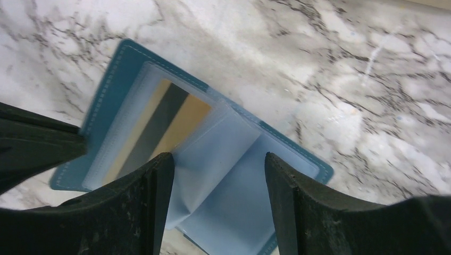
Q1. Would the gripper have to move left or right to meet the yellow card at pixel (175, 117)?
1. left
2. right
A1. 1

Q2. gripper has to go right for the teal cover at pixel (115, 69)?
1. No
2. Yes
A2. 1

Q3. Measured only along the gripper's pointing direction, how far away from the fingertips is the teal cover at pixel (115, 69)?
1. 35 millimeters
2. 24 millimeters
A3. 2

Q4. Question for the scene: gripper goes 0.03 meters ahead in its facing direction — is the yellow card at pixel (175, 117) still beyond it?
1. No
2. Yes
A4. 1

